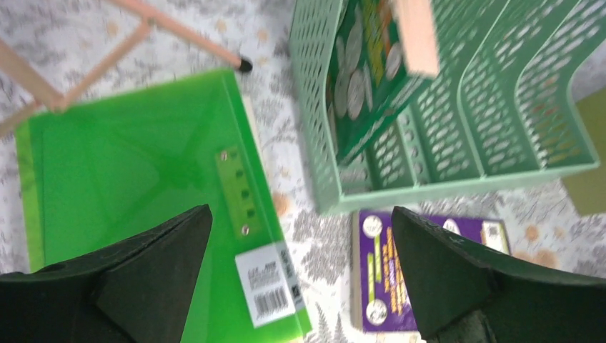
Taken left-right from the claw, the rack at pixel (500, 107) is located 251 mm to the right.
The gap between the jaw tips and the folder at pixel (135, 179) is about 261 mm.
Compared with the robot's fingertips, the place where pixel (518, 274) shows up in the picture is lower.
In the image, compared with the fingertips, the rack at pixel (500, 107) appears higher.
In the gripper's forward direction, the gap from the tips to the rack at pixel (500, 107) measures 232 mm.
